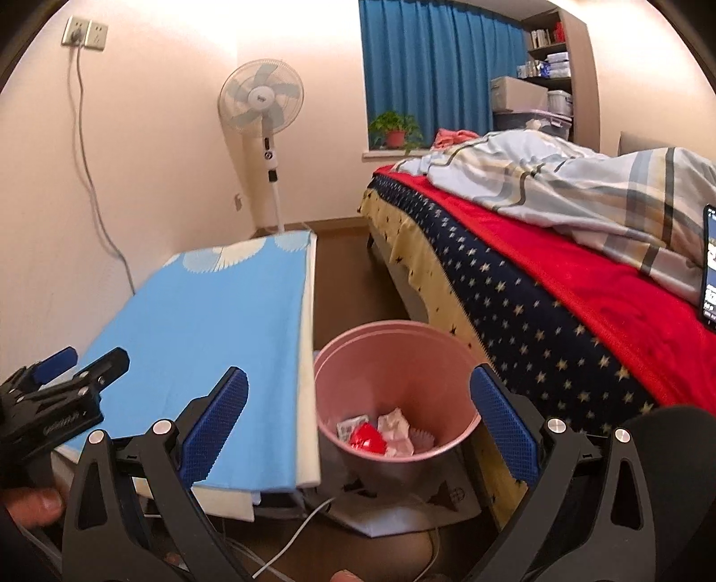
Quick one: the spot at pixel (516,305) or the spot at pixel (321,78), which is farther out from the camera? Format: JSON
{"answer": "spot at pixel (321,78)"}
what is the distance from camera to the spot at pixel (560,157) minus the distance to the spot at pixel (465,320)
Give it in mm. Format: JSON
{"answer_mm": 75}
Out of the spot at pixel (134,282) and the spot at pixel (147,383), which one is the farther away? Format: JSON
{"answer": "spot at pixel (134,282)"}
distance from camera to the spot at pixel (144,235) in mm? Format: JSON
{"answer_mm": 582}
